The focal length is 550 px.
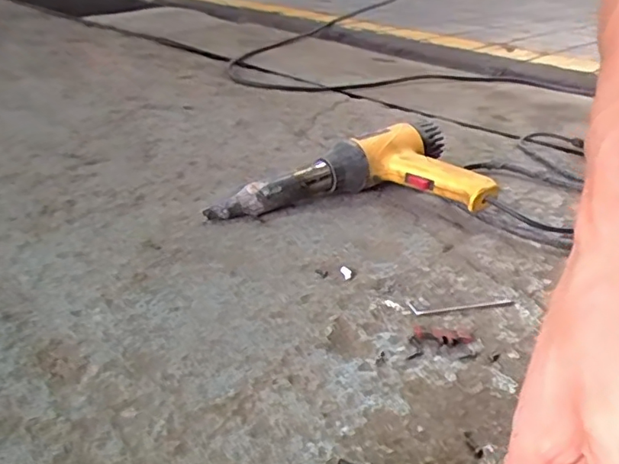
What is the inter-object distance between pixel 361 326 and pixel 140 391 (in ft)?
0.528

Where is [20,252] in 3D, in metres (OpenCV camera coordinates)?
(-0.246, 0.018, 0.469)

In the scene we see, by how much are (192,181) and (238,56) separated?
0.800 metres

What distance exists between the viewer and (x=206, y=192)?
2.004 ft

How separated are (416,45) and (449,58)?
0.389ft

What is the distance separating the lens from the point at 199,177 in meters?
0.652

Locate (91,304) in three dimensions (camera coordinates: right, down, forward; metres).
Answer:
(-0.162, 0.054, 0.410)

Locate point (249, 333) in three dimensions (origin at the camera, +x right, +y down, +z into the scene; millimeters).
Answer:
(-43, 72, 390)

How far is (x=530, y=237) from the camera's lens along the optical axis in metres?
0.541

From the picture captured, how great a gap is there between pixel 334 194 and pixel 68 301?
0.991ft

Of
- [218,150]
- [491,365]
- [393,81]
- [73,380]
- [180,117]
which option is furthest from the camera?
[393,81]

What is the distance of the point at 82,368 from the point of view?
0.349 meters

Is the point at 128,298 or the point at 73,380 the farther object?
the point at 128,298

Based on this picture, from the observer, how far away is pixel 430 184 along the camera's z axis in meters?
0.586

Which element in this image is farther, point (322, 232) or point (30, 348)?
point (322, 232)

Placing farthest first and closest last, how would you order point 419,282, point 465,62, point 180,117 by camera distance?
point 465,62, point 180,117, point 419,282

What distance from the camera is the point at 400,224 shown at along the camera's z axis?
0.563 meters

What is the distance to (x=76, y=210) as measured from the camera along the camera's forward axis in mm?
553

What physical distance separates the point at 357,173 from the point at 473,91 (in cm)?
67.8

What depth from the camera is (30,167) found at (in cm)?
64.2

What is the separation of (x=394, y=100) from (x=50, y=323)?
2.757 ft

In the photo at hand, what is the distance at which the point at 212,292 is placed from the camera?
0.433 metres

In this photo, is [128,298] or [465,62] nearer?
[128,298]
